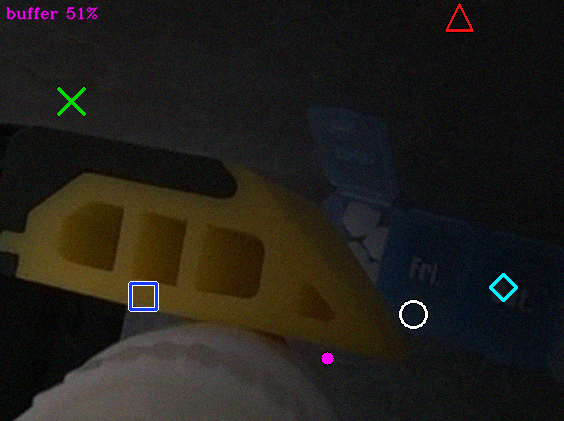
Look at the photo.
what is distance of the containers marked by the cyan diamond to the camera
0.269 m

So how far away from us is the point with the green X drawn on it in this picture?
0.394 m

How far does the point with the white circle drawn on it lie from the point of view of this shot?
0.283 m

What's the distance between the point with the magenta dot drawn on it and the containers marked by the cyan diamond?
0.082 m

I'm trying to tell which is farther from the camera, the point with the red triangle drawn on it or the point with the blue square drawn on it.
the point with the red triangle drawn on it

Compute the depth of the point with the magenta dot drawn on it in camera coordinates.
0.323 m

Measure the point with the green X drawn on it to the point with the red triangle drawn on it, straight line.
0.194 m

